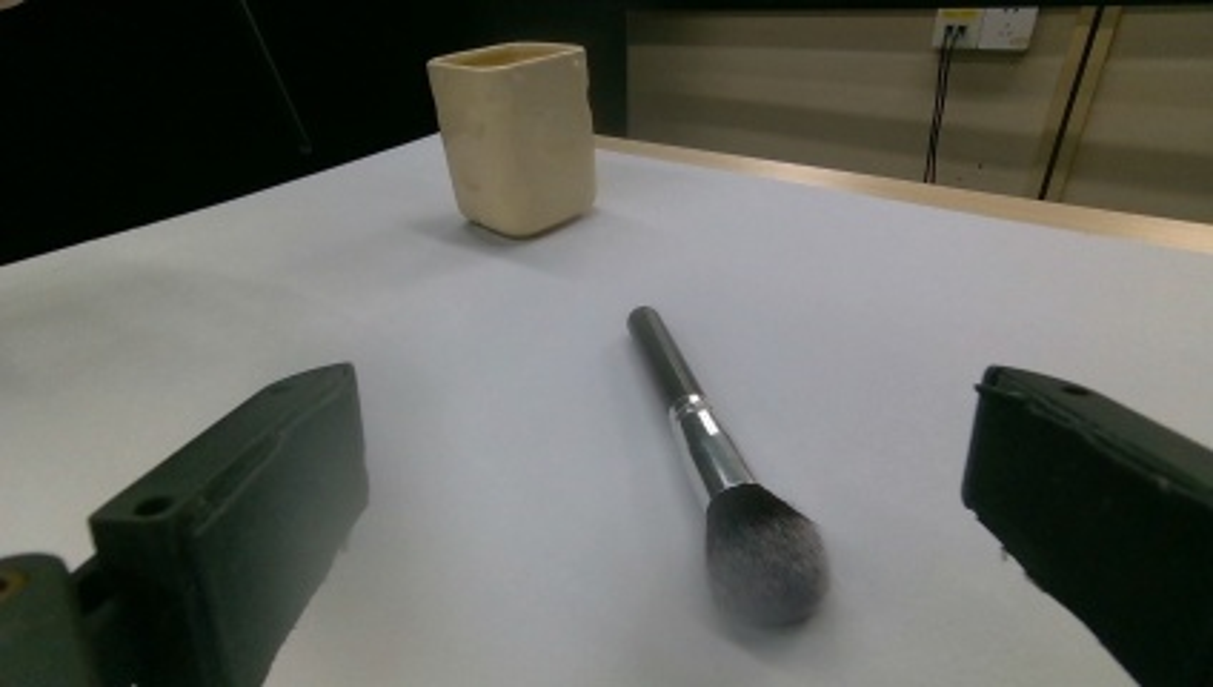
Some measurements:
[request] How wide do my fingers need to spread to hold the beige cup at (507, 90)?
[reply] 0.096 m
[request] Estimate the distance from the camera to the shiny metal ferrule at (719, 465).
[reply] 0.203 m
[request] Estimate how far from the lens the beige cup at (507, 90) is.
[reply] 0.360 m
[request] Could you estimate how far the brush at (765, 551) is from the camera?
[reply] 0.164 m
